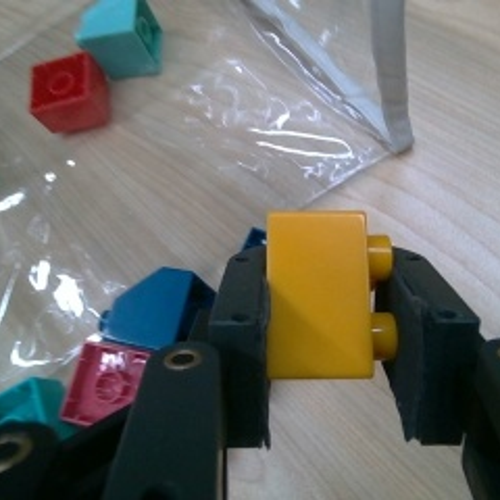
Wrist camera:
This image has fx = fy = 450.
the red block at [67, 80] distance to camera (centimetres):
22.8
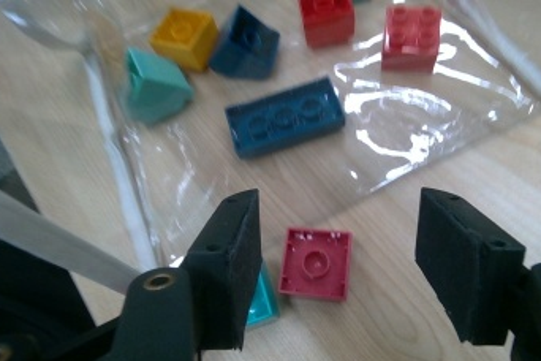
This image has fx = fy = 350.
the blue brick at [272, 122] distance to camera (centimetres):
19.7
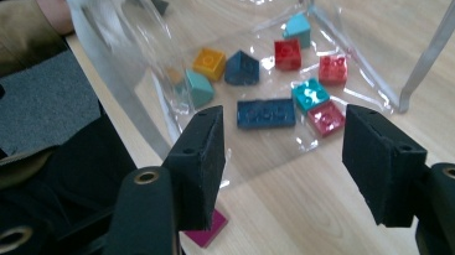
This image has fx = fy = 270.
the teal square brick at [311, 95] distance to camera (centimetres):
29.5
